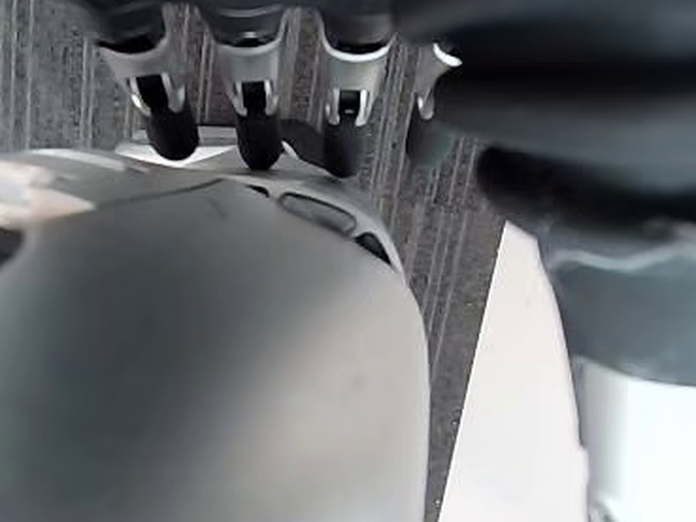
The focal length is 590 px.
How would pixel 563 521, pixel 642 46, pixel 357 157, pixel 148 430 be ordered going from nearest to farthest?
pixel 642 46 → pixel 148 430 → pixel 357 157 → pixel 563 521

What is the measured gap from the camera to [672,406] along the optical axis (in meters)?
0.06

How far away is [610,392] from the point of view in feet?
0.22

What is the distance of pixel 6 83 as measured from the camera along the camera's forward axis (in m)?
0.58

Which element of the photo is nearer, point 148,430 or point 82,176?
point 148,430

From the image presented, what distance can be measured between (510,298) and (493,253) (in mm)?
57

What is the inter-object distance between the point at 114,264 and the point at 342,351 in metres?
0.04

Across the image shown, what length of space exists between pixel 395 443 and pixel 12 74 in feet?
2.03

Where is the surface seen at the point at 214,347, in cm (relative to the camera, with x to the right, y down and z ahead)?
(-1.9, 1.2, 8.2)

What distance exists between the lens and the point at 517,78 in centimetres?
6.2

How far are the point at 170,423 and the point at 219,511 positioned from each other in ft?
0.04

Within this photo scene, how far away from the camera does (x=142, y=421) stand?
7.2cm

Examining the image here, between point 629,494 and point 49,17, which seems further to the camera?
point 49,17

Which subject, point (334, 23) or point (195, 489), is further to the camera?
point (334, 23)

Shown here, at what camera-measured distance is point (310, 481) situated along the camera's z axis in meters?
0.08

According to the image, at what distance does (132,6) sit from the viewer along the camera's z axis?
3.80 inches

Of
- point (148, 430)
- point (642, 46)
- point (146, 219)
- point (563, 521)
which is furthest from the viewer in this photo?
point (563, 521)

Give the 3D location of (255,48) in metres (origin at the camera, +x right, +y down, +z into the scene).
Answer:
(-0.022, -0.049, 0.139)

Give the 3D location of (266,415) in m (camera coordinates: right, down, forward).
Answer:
(-0.011, 0.021, 0.081)

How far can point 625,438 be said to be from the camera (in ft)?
0.23

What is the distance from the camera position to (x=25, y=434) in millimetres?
66
